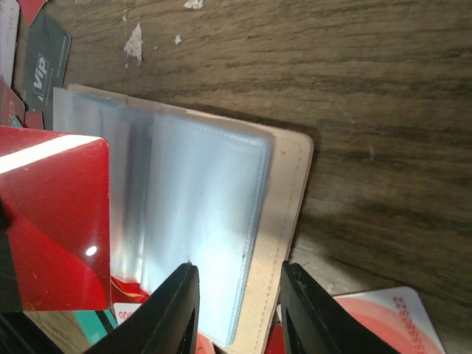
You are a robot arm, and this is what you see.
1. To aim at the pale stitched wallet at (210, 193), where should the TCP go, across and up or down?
1.2 centimeters left and 1.5 centimeters up
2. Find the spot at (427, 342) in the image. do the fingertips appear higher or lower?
higher
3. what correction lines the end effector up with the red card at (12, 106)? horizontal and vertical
18.8 centimeters left and 2.5 centimeters up
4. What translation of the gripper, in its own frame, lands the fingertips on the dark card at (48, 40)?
12.8 centimeters left, 7.3 centimeters up and 13.8 centimeters forward
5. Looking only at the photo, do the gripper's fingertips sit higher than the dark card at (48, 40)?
no
